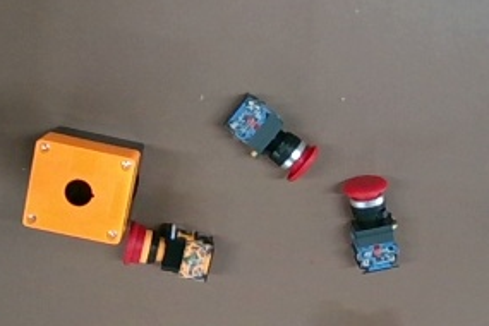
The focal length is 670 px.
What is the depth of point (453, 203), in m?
0.586
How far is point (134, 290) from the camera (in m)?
0.594
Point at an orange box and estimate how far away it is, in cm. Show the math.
Pixel: (81, 189)
Endpoints: (31, 174), (133, 195)
Span in the image = √((133 - 31)² + (195 - 174)²) = 104 px
Physical span ≈ 8.1 cm
Depth = focal length · physical span / span in the image = 670 · 8.1 / 104 = 52.2 cm
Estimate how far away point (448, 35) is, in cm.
56.0
